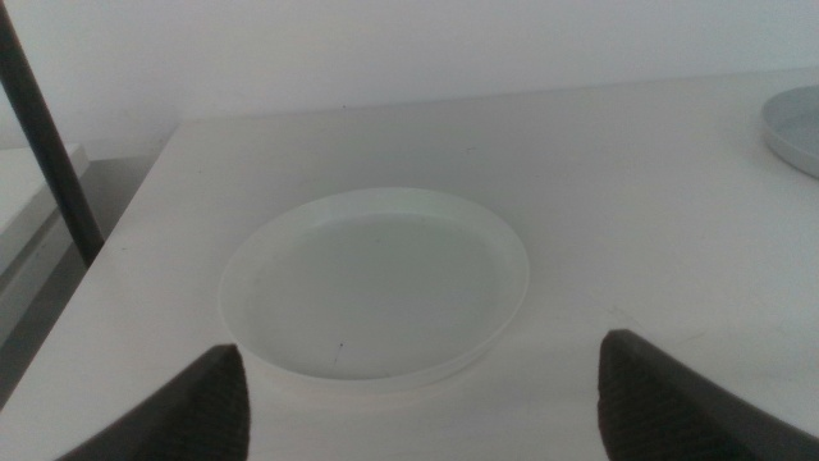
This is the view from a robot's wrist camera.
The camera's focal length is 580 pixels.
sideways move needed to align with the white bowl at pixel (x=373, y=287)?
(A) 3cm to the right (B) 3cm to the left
(B)

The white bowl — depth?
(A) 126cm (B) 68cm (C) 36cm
(C)

